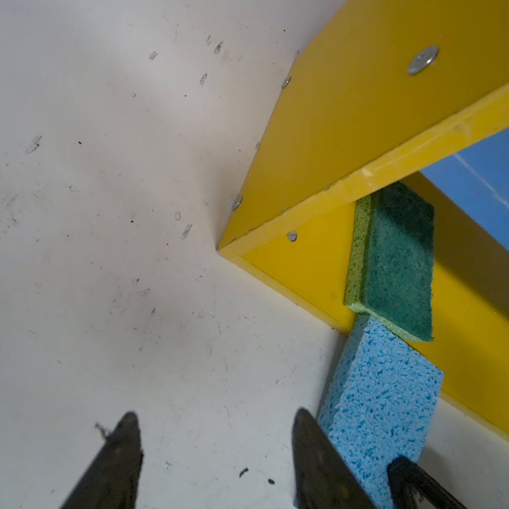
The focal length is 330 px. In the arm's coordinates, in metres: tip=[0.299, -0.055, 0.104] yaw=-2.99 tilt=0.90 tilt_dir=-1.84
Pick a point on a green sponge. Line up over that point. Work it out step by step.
Green sponge: at (393, 235)
Spot straight below the gripper: (127, 396)
Gap right in the picture ~ 0.187 m
Gap up in the picture ~ 0.100 m
Picture right, in the arm's axes = (cos(yaw), sin(yaw)) = (cos(-2.99), sin(-2.99)) = (-0.989, -0.151)
Picture up, in the arm's axes = (-sin(yaw), cos(yaw)) = (0.151, -0.989)
Move = gap right * picture right + gap up * picture up = 0.187 * (-0.989, -0.151) + 0.100 * (0.151, -0.989) = (-0.170, -0.127) m
Goal = tip + move = (0.299, -0.055) + (-0.170, -0.127) = (0.129, -0.182) m
Length of the move = sqrt((-0.170)**2 + (-0.127)**2) = 0.212 m
Already lined up (within 0.02 m)? 0.212 >= 0.02, so no
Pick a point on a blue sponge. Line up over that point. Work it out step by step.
Blue sponge: at (377, 411)
Spot straight below the gripper: (127, 396)
Gap right in the picture ~ 0.158 m
Gap up in the picture ~ -0.014 m
Picture right, in the arm's axes = (cos(yaw), sin(yaw)) = (cos(-2.99), sin(-2.99)) = (-0.989, -0.151)
Picture up, in the arm's axes = (-sin(yaw), cos(yaw)) = (0.151, -0.989)
Move = gap right * picture right + gap up * picture up = 0.158 * (-0.989, -0.151) + (-0.014) * (0.151, -0.989) = (-0.158, -0.010) m
Goal = tip + move = (0.299, -0.055) + (-0.158, -0.010) = (0.141, -0.065) m
Length of the move = sqrt((-0.158)**2 + (-0.010)**2) = 0.158 m
Already lined up (within 0.02 m)? 0.158 >= 0.02, so no
